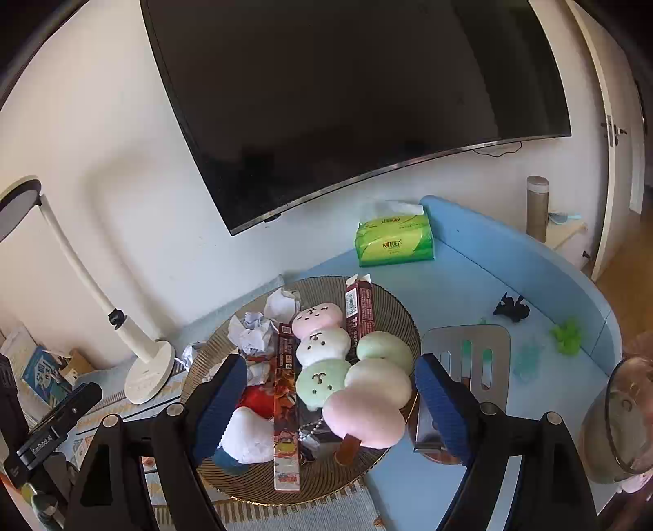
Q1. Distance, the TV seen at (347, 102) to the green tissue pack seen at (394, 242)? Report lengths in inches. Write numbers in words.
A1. Nine inches

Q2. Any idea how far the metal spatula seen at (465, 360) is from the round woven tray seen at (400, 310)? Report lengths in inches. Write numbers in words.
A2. Four inches

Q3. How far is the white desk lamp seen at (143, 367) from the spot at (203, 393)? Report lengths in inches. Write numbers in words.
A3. Nineteen inches

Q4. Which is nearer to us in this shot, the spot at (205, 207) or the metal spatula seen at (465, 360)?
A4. The metal spatula seen at (465, 360)

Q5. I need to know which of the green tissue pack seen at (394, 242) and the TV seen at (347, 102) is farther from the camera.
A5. The green tissue pack

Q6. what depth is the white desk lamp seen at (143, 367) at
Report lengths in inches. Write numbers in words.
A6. Sixteen inches

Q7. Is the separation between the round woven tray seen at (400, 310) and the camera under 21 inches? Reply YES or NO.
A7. YES

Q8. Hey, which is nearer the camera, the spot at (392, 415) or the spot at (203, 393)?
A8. The spot at (203, 393)

